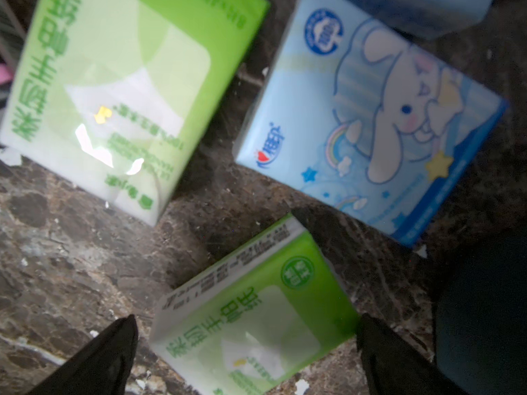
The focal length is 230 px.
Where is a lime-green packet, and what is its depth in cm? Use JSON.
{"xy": [264, 312], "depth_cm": 8.5}
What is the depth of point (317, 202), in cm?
10.6
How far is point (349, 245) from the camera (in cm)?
11.2
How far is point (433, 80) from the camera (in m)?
0.068
